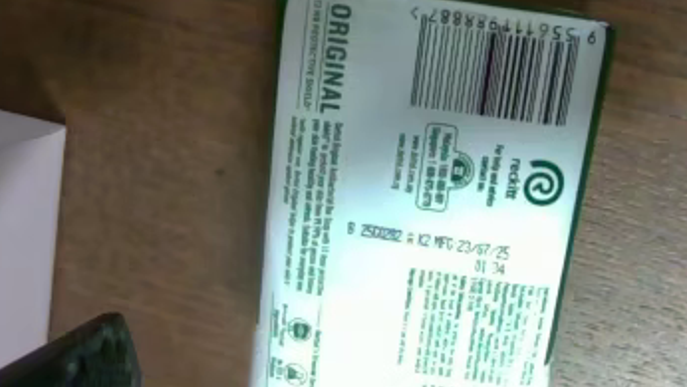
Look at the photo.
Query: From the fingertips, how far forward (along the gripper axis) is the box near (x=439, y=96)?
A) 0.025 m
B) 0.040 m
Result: A)
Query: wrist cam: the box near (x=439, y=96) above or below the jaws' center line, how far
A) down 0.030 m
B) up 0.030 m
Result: B)
